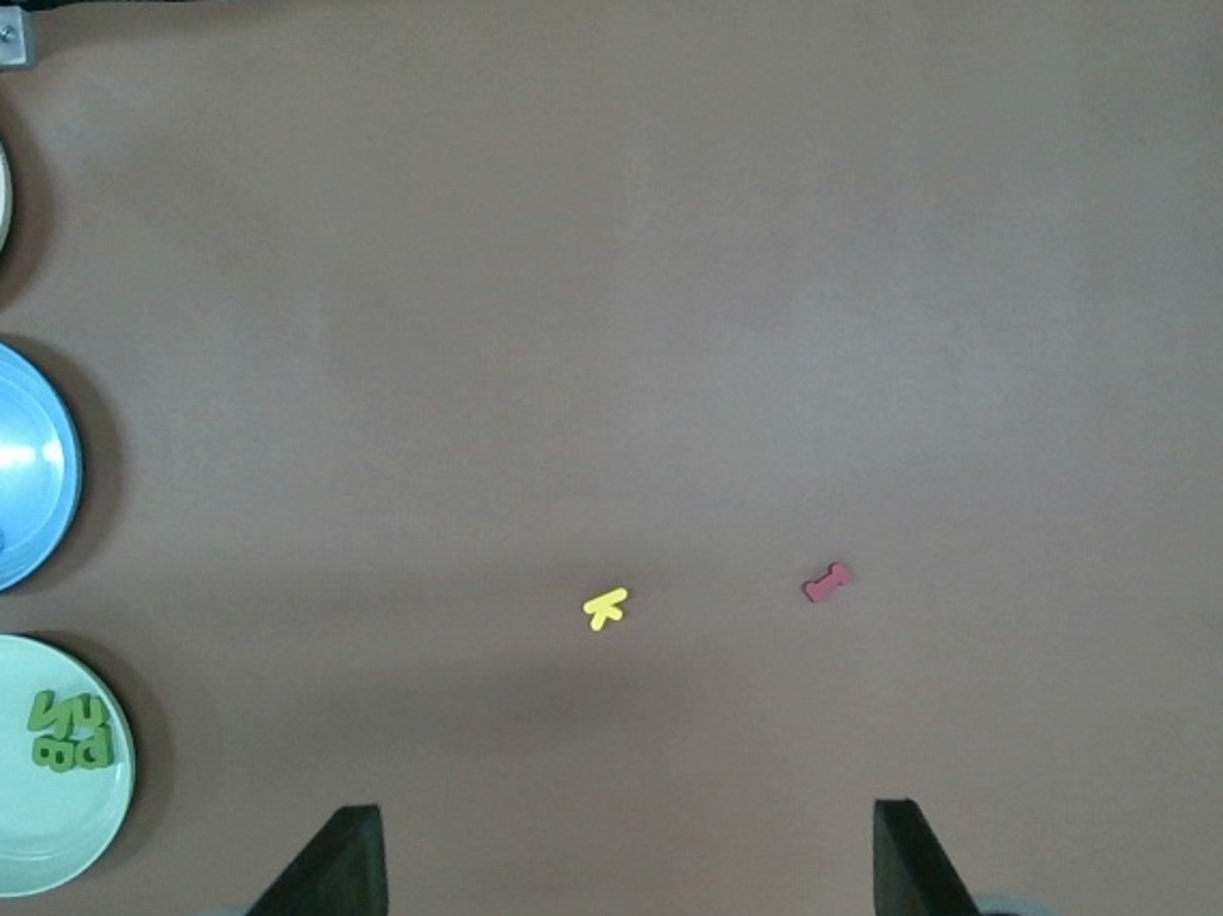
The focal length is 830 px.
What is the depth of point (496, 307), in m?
0.604
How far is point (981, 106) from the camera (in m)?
0.584
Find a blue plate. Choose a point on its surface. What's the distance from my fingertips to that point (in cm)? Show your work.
Where the fingertips would meet: pixel (632, 814), depth ≈ 16.4 cm
Blue plate: pixel (35, 434), depth ≈ 61.3 cm
Forward = object depth - fingertip depth = 61.3 - 16.4 = 44.9 cm
Right of the fingertips ≈ -47.5 cm
Down from the fingertips ≈ -11.8 cm
Distance = sqrt(forward^2 + right^2 + down^2) = sqrt(44.9^2 + (-47.5)^2 + (-11.8)^2) = 66.4 cm
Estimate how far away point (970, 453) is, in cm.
59.9
